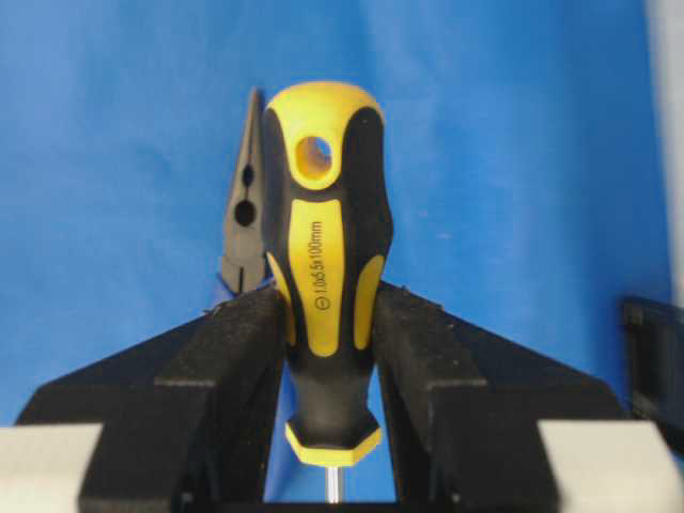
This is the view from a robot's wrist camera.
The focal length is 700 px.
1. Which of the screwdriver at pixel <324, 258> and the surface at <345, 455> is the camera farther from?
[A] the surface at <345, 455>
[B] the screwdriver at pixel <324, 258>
A
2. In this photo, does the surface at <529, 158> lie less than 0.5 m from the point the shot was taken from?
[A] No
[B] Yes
B
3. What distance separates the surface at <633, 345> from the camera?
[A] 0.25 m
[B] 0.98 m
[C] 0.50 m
A
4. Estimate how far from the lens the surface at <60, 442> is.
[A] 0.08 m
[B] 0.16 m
A
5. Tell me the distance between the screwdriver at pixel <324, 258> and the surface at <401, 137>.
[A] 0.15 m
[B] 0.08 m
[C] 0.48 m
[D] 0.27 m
A
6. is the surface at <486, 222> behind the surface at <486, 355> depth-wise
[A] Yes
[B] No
A
